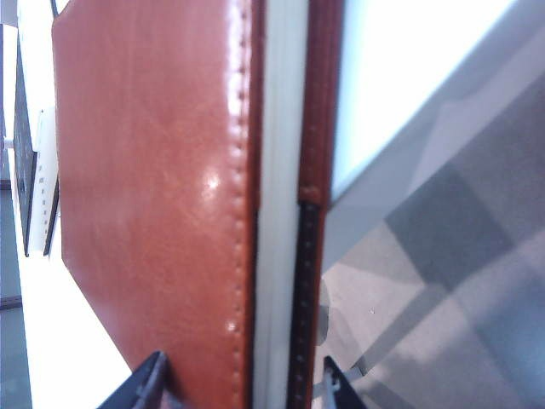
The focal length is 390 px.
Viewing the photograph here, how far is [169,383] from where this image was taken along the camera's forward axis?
10.0 cm

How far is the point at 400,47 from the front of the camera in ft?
0.215

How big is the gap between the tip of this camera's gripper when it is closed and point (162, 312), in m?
0.023

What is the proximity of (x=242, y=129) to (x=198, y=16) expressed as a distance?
2.7 centimetres

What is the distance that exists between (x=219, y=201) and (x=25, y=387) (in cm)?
340.7

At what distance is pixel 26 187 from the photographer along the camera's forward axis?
1.235 ft

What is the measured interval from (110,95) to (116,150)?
1.8cm

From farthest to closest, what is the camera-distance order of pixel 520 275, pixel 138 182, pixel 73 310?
1. pixel 520 275
2. pixel 73 310
3. pixel 138 182

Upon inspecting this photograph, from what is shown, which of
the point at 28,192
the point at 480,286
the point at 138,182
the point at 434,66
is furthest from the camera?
the point at 480,286

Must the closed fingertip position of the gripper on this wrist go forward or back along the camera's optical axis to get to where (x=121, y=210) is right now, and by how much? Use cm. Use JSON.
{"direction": "forward", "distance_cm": 3.0}

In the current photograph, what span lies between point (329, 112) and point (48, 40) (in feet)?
1.097

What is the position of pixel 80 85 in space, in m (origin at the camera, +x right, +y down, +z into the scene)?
(-0.083, -0.050, 0.164)

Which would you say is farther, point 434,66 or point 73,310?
point 73,310

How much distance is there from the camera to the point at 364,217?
0.092 metres

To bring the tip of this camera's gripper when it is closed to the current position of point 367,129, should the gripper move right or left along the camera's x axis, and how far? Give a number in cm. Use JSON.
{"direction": "right", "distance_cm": 2.6}

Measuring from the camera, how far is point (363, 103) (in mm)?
73

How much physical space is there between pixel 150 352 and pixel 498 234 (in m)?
0.799

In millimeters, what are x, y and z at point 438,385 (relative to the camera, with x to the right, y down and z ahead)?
(362, 410, 876)

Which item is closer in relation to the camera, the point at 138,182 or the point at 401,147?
the point at 401,147

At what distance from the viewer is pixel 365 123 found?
7.2 centimetres

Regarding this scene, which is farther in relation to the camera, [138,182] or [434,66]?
[138,182]

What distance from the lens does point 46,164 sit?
13.18 inches

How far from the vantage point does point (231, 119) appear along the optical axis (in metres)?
0.070

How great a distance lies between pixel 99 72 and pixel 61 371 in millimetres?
386

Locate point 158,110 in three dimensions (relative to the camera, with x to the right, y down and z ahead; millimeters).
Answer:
(-29, -23, 95)

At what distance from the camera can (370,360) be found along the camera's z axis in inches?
40.74

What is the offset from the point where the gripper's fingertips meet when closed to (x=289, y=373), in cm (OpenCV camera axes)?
(1.2, -0.1, -1.4)
